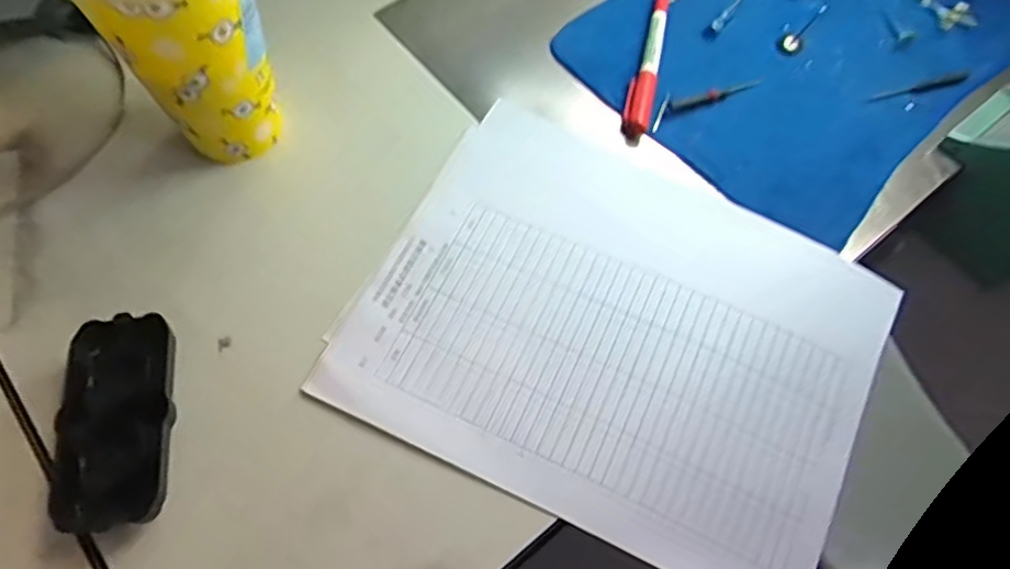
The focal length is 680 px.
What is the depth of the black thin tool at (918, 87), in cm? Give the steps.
Edge pixels: (867, 100), (969, 75)
Physical size across the line of sight ≈ 7.6 cm
Size in pixels = √((969 − 867)² + (100 − 75)²) = 105 px
Distance = focal length × physical size ÷ size in pixels = 680 × 7.6 ÷ 105 = 49.2 cm
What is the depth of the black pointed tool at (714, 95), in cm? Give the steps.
Edge pixels: (668, 107), (759, 84)
Physical size across the line of sight ≈ 6.6 cm
Size in pixels = √((759 − 668)² + (107 − 84)²) = 94 px
Distance = focal length × physical size ÷ size in pixels = 680 × 6.6 ÷ 94 = 47.7 cm
